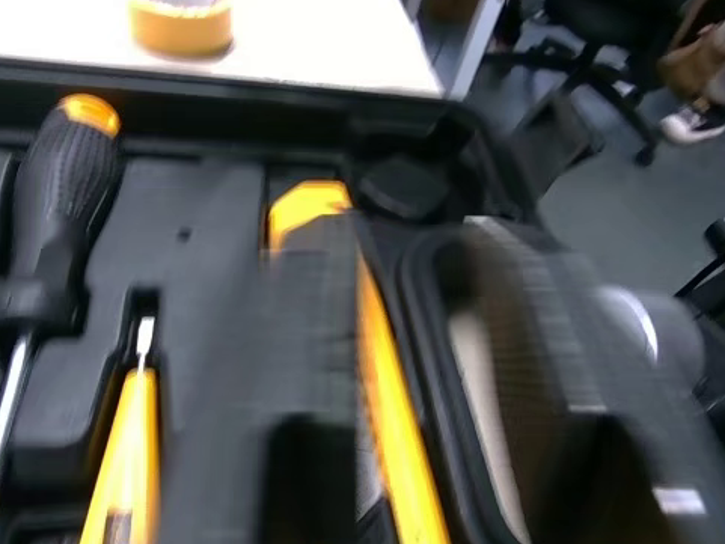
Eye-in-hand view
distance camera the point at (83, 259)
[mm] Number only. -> 164
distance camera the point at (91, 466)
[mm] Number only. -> 126
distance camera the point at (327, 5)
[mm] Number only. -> 385
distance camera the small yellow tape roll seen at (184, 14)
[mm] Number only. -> 292
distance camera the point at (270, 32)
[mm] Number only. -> 338
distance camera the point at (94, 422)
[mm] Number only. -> 129
